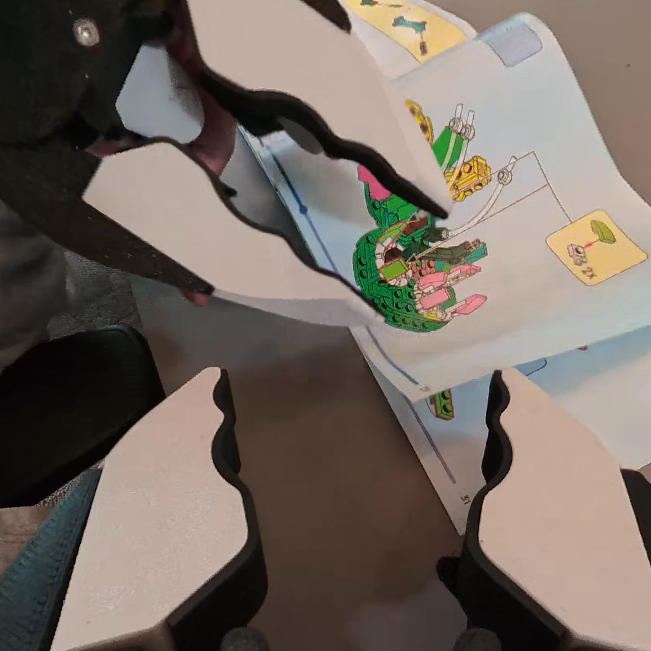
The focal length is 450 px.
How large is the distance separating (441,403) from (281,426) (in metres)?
0.06

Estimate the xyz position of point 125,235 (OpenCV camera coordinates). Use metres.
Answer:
(-0.055, -0.023, 0.138)

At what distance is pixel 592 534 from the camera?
0.07 m

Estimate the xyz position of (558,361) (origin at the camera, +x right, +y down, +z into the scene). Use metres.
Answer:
(0.086, 0.014, 0.157)

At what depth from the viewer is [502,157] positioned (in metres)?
0.20

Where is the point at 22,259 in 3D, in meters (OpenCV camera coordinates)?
(-0.136, -0.027, 0.227)

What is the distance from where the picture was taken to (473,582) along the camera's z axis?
2.59 inches

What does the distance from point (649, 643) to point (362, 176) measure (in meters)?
0.20

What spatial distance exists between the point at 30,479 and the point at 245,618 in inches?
7.91

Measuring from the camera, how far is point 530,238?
0.19 meters

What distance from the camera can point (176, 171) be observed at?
13.6cm

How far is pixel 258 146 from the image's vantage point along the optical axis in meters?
0.26

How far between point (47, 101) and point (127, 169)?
21 mm

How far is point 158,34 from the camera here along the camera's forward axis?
0.455ft

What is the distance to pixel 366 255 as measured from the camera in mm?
203

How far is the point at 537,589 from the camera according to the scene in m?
0.06
